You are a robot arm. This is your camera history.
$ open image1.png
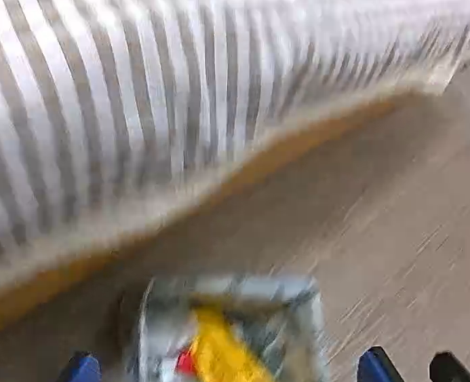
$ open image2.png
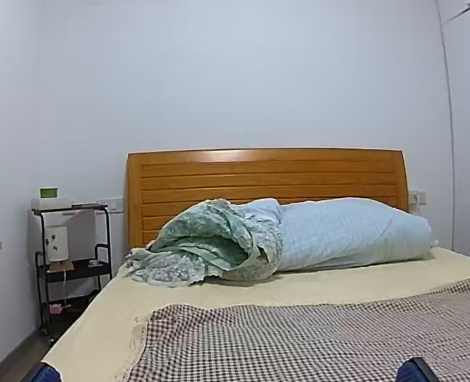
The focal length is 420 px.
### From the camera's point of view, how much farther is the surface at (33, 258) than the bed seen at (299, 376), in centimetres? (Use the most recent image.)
141.7

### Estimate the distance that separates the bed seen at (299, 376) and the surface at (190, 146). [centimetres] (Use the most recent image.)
190.9

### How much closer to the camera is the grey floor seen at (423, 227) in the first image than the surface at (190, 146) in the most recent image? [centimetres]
162.1

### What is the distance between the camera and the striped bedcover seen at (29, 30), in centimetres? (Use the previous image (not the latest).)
13.7

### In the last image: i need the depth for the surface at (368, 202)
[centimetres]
207.4

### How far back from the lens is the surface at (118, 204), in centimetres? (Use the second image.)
243.3

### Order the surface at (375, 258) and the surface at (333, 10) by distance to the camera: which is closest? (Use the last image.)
surface at (375, 258)

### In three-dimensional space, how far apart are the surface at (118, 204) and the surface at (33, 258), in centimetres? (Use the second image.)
59.8

